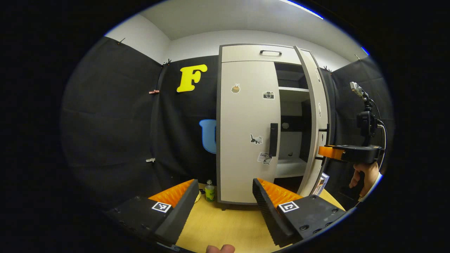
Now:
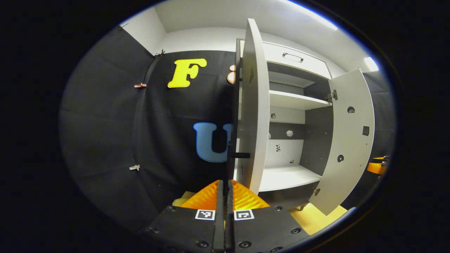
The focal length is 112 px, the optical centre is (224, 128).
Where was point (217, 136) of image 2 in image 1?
hidden
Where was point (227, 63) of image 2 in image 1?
hidden
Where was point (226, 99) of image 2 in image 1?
hidden
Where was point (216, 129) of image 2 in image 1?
hidden
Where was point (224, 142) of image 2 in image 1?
hidden
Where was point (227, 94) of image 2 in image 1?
hidden
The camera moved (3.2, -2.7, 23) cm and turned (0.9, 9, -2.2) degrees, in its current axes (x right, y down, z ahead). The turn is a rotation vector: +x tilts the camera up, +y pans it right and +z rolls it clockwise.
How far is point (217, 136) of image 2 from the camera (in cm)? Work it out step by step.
Match in image 1: hidden, so can't triangulate
Depth ≈ 71.2 cm
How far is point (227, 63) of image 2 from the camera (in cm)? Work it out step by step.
Match in image 1: hidden, so can't triangulate
Depth ≈ 72.6 cm
